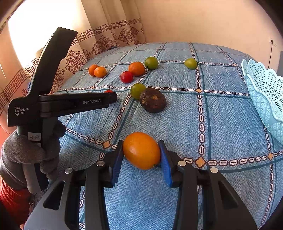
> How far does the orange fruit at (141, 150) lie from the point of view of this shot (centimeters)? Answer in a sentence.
The estimated depth of the orange fruit at (141, 150) from the camera is 10.0 centimeters.
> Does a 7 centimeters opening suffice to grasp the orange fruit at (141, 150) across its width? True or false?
true
